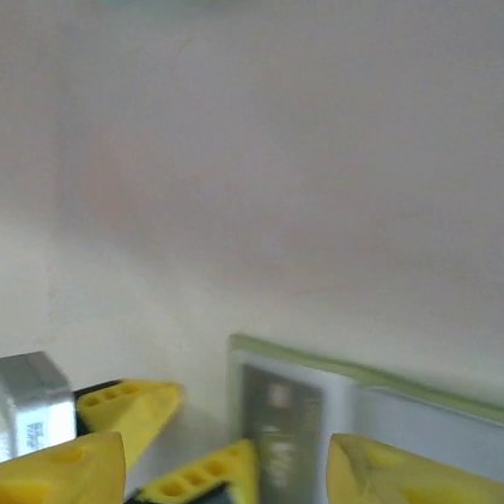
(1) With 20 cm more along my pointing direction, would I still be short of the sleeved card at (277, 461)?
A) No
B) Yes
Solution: A
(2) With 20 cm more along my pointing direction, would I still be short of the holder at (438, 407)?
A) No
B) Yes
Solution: A
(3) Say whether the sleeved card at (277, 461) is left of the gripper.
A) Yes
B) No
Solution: B
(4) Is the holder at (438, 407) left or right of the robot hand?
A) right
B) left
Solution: A
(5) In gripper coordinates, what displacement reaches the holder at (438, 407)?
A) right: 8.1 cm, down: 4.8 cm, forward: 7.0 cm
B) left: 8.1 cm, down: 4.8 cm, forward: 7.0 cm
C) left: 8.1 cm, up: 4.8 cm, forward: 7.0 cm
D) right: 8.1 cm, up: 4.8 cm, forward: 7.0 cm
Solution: A
